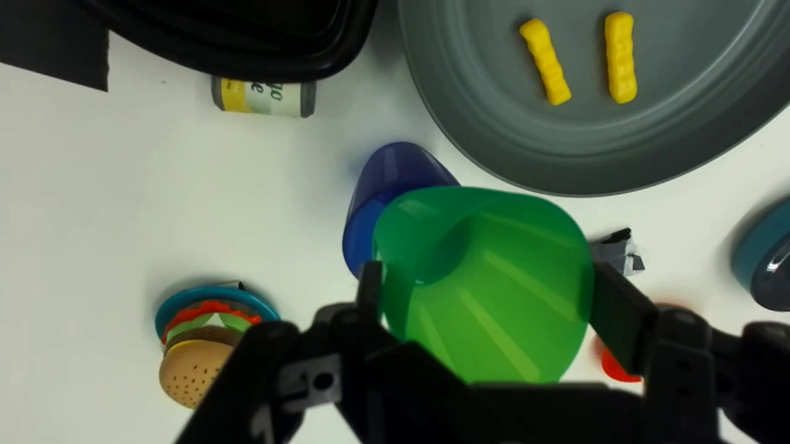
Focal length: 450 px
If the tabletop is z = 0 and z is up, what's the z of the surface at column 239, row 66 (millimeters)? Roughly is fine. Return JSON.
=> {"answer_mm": 33}
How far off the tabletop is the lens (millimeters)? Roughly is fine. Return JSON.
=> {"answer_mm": 277}
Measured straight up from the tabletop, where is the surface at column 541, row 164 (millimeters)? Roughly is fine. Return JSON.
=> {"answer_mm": 17}
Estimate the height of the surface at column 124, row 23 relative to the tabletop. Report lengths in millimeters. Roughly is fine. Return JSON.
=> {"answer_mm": 34}
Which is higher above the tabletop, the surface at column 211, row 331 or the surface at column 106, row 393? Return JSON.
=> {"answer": "surface at column 211, row 331"}
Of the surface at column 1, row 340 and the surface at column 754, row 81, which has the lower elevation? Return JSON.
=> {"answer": "surface at column 1, row 340"}
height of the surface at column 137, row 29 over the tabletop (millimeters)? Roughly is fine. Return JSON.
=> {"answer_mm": 34}
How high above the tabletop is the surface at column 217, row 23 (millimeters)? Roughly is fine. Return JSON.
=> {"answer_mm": 18}
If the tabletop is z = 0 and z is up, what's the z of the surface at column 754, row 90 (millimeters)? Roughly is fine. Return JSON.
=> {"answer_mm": 24}
